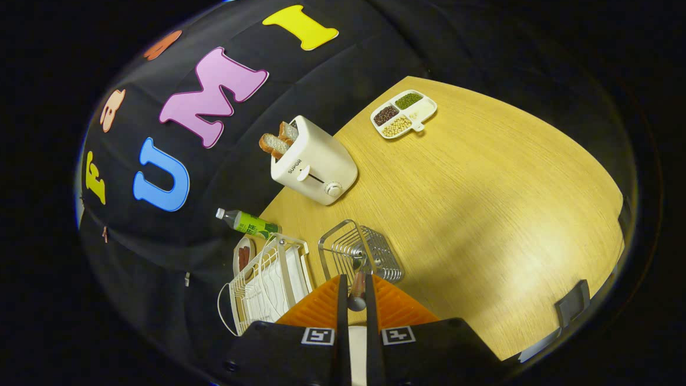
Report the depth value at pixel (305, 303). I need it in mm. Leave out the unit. 96
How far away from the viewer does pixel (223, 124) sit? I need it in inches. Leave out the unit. 20.2
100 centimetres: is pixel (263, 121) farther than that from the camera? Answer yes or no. No
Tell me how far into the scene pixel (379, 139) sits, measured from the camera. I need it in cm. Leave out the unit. 43.4
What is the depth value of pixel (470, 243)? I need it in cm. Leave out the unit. 20.1
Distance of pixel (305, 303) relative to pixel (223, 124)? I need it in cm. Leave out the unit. 66.2
